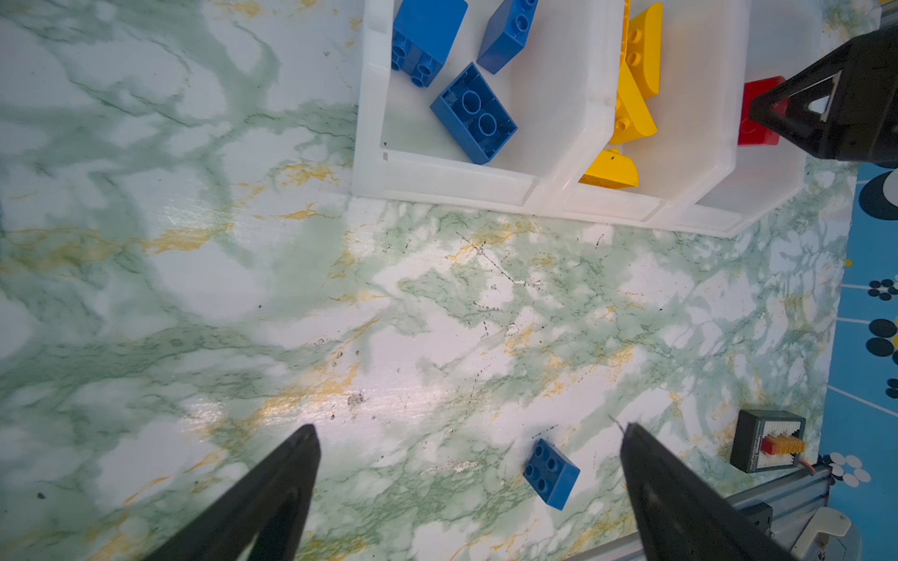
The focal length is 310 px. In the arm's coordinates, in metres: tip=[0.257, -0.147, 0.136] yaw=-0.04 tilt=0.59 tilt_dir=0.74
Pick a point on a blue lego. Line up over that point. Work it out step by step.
Blue lego: pixel (469, 110)
Going straight down, the gripper lands at: (382, 331)
Gap right in the image ~ 0.055 m
Gap up in the image ~ 0.135 m
Image right, in the arm's axes = (cos(yaw), sin(yaw)) = (cos(-0.04), sin(-0.04)) = (0.999, -0.040)
Image up, in the arm's axes = (-sin(yaw), cos(yaw)) = (0.040, 0.999)
Move = gap right * image right + gap up * image up = 0.055 * (0.999, -0.040) + 0.135 * (0.040, 0.999) = (0.060, 0.133) m
Target = tip + move = (0.257, -0.147) + (0.060, 0.133) = (0.317, -0.014) m
Distance to move = sqrt(0.060**2 + 0.133**2) = 0.146 m
Lined up to begin with (within 0.02 m)? 0.146 >= 0.02, so no
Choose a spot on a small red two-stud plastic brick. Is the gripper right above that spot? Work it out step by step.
Small red two-stud plastic brick: pixel (756, 135)
Going straight down, the gripper lands at: (382, 331)
Gap right in the image ~ 0.293 m
Gap up in the image ~ 0.136 m
Image right, in the arm's axes = (cos(yaw), sin(yaw)) = (cos(-0.04), sin(-0.04)) = (0.999, -0.040)
Image up, in the arm's axes = (-sin(yaw), cos(yaw)) = (0.040, 0.999)
Move = gap right * image right + gap up * image up = 0.293 * (0.999, -0.040) + 0.136 * (0.040, 0.999) = (0.298, 0.124) m
Target = tip + move = (0.257, -0.147) + (0.298, 0.124) = (0.555, -0.023) m
Distance to move = sqrt(0.298**2 + 0.124**2) = 0.323 m
Lined up (within 0.02 m)? 0.323 >= 0.02, so no
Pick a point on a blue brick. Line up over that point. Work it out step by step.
Blue brick: pixel (550, 472)
Going straight down, the gripper lands at: (382, 331)
Gap right in the image ~ 0.123 m
Gap up in the image ~ -0.115 m
Image right, in the arm's axes = (cos(yaw), sin(yaw)) = (cos(-0.04), sin(-0.04)) = (0.999, -0.040)
Image up, in the arm's axes = (-sin(yaw), cos(yaw)) = (0.040, 0.999)
Move = gap right * image right + gap up * image up = 0.123 * (0.999, -0.040) + (-0.115) * (0.040, 0.999) = (0.118, -0.120) m
Target = tip + move = (0.257, -0.147) + (0.118, -0.120) = (0.375, -0.267) m
Distance to move = sqrt(0.118**2 + (-0.120)**2) = 0.168 m
Lined up to begin with (within 0.02 m)? 0.168 >= 0.02, so no
